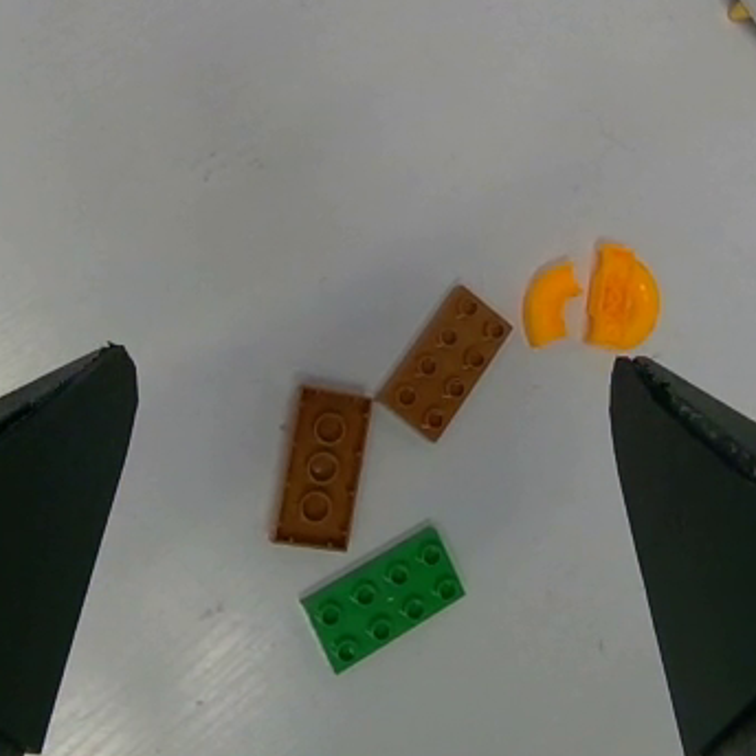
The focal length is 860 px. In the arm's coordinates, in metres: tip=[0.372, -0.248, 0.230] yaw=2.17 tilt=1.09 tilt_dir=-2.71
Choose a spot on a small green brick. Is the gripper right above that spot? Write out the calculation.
Small green brick: at (398, 590)
Spot straight below the gripper: (230, 398)
Gap right in the picture: about 0.072 m
Gap up in the picture: about -0.078 m
Picture right, in the arm's axes = (cos(yaw), sin(yaw)) = (cos(2.17), sin(2.17)) = (-0.564, 0.826)
Picture up, in the arm's axes = (-sin(yaw), cos(yaw)) = (-0.826, -0.564)
Move = gap right * picture right + gap up * picture up = 0.072 * (-0.564, 0.826) + (-0.078) * (-0.826, -0.564) = (0.024, 0.103) m
Goal = tip + move = (0.372, -0.248) + (0.024, 0.103) = (0.396, -0.145) m
Length of the move = sqrt(0.024^2 + 0.103^2) = 0.106 m
Lined up (within 0.02 m)? 0.106 >= 0.02, so no
